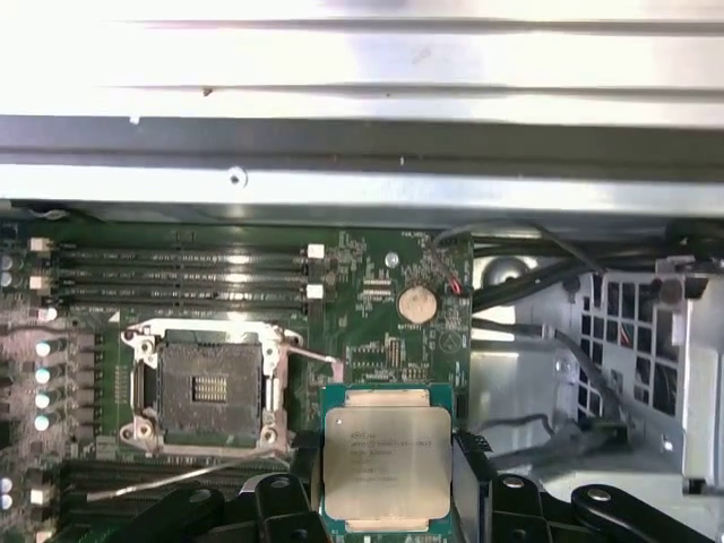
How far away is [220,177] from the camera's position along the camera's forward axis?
3.90 inches

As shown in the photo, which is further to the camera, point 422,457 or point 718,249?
point 718,249

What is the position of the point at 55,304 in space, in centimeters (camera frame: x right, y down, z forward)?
(-16.9, 1.5, 24.5)

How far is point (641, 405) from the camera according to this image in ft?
0.633

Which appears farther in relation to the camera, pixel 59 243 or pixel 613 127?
pixel 59 243

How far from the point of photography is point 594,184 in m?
0.097

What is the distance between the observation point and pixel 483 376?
263 millimetres

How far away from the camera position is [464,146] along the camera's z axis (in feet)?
0.318

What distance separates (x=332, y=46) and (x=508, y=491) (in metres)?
0.258

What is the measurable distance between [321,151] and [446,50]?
0.210 m

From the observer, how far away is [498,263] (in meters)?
0.264

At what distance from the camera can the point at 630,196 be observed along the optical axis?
0.318 ft

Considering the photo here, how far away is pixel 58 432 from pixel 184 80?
0.732ft

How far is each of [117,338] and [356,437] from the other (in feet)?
0.578

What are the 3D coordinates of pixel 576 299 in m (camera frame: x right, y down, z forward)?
(0.125, 0.013, 0.259)

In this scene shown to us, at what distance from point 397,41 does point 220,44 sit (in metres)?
0.110

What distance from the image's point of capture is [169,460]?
25.3 cm

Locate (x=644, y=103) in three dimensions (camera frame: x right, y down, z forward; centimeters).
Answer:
(16.9, -10.4, 26.4)

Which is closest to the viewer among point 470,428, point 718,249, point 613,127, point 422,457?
point 613,127

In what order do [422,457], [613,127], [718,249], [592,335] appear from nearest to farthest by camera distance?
[613,127], [422,457], [718,249], [592,335]

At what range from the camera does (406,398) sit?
5.97 inches

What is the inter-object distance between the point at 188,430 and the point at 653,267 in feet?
0.825

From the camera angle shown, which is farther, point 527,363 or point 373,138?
point 527,363
